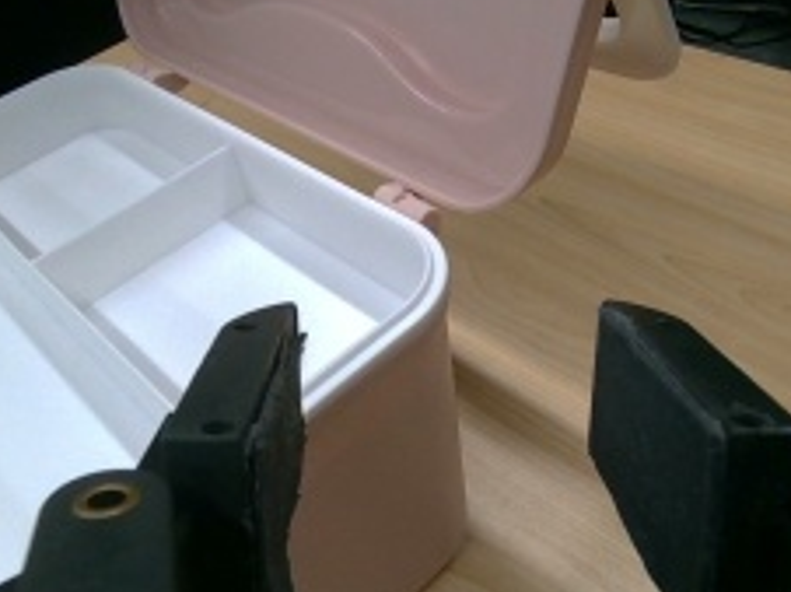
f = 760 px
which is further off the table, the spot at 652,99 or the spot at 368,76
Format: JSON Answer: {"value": "spot at 368,76"}
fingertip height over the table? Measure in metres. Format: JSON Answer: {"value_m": 0.176}
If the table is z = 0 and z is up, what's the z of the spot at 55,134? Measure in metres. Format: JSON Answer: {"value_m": 0.114}
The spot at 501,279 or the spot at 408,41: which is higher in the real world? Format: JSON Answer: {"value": "spot at 408,41"}
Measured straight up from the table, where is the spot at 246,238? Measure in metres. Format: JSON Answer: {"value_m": 0.105}
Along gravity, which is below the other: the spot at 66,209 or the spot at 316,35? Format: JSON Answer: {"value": "spot at 66,209"}
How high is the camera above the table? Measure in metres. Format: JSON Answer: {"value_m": 0.261}
